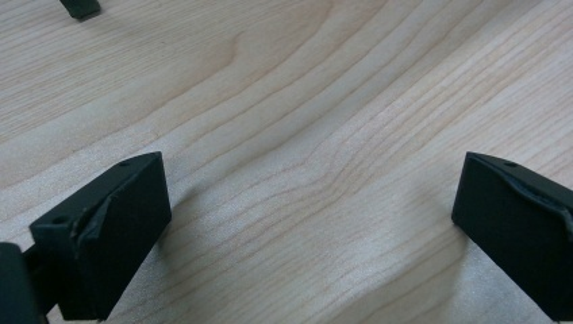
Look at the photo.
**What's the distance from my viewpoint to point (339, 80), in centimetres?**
It's about 11.4 cm away.

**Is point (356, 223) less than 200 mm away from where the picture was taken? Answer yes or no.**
yes

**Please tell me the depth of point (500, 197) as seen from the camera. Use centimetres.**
Depth: 6.9 cm.

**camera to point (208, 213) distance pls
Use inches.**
About 3.6 in from the camera.

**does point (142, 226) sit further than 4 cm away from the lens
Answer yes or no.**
yes

